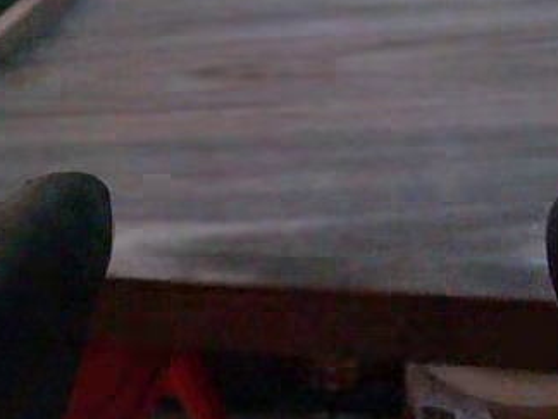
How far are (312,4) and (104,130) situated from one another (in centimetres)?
14.0

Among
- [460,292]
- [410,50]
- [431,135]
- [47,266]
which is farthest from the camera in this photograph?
[410,50]

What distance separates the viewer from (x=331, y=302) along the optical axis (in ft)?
0.684

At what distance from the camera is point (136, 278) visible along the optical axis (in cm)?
21.4

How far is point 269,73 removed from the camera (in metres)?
0.291

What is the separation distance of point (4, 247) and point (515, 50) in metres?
0.262

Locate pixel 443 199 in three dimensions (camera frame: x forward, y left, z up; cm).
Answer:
(21.7, -5.1, 0.4)

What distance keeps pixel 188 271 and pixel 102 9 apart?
20.6 cm

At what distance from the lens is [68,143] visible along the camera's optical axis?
259mm

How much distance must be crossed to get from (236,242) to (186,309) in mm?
28

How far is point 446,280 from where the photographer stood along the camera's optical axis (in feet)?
0.655

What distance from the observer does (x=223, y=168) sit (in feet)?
0.783

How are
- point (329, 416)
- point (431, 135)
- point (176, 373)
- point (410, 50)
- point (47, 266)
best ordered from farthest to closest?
point (329, 416) > point (176, 373) > point (410, 50) > point (431, 135) > point (47, 266)

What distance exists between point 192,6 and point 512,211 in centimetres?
21.7

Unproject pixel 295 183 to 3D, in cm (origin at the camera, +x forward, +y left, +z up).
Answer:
(22.8, -0.6, 0.9)

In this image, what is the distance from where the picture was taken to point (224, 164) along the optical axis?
0.785ft

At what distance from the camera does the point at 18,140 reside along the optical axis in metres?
0.264

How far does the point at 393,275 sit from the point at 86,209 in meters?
0.123

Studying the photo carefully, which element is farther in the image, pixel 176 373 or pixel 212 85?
pixel 176 373

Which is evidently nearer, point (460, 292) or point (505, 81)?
point (460, 292)

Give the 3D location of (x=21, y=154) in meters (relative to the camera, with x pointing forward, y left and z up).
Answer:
(0.256, 0.094, 0.021)

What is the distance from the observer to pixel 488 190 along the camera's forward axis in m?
0.218

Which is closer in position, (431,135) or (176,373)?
(431,135)
